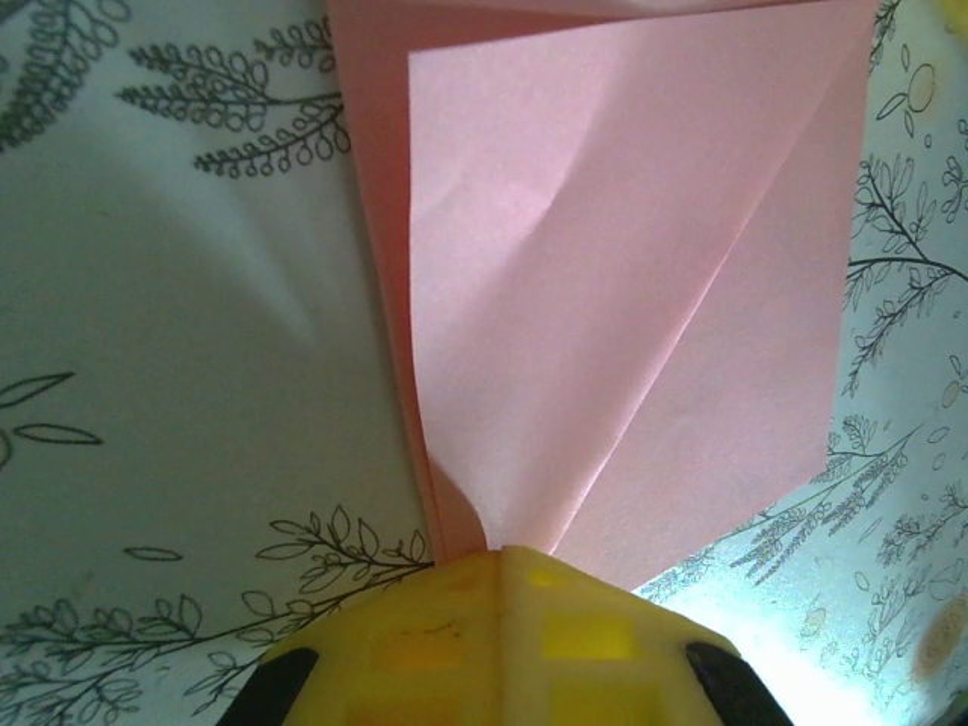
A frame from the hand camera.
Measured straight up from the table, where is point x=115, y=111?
0.0 cm
